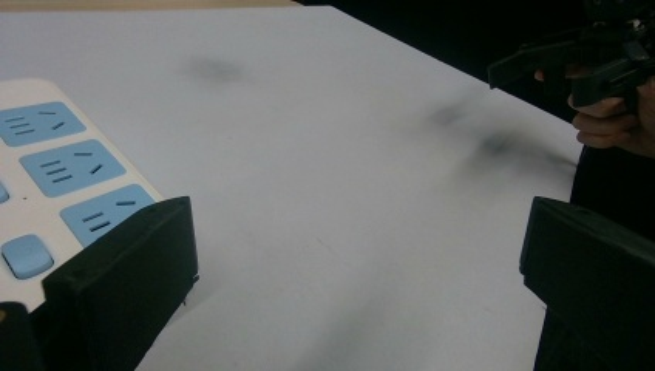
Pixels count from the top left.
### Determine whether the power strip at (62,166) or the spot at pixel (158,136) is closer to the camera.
power strip at (62,166)

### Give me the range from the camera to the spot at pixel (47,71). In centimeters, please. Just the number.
25.9

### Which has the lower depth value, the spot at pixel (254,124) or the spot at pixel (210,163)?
spot at pixel (210,163)

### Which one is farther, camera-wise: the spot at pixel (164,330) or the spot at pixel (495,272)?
spot at pixel (495,272)

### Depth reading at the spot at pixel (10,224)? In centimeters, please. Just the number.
13.2

